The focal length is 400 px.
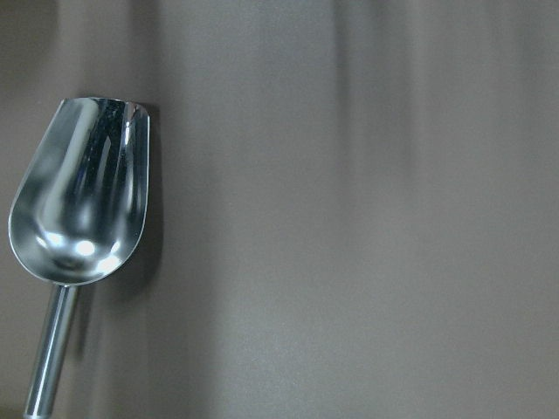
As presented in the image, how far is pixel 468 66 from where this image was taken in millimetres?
320

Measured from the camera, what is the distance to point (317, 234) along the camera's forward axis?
326mm

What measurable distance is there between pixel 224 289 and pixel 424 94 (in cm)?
22.4

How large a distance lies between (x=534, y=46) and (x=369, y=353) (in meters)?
0.279

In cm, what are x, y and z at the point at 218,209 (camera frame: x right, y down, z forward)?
(-5.0, 0.1, 32.7)

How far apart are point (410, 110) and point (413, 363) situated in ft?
0.670

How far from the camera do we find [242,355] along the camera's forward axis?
1.080 ft

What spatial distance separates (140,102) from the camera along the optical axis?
0.326m

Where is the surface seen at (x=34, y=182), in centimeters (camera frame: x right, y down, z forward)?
(-17.8, -1.8, 29.2)

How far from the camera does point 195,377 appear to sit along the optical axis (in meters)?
0.330

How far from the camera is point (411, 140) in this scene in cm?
32.3

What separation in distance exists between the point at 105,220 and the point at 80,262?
0.034 meters

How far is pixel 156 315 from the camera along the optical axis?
0.330 m

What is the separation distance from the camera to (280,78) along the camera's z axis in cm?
32.4

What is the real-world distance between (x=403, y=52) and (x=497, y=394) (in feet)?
0.940

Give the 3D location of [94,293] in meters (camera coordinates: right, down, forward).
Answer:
(-0.152, 0.070, 0.331)

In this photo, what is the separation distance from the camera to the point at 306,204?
32.6 cm

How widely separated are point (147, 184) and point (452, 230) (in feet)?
0.790
